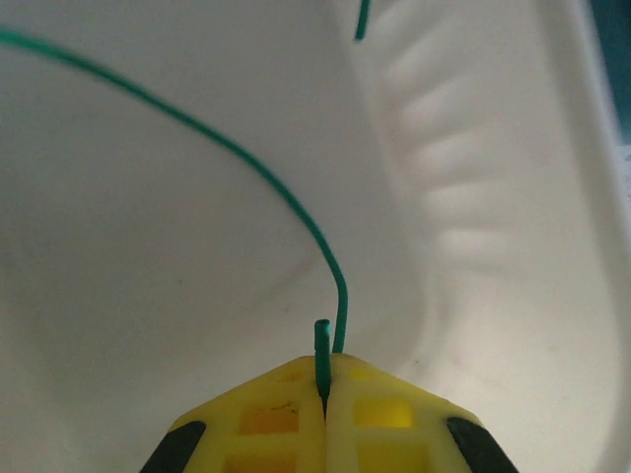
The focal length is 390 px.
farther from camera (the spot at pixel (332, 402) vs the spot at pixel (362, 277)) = spot at pixel (362, 277)
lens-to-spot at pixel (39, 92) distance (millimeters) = 110
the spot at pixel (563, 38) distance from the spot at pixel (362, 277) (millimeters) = 125
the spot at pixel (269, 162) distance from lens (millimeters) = 127
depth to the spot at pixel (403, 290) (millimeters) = 141
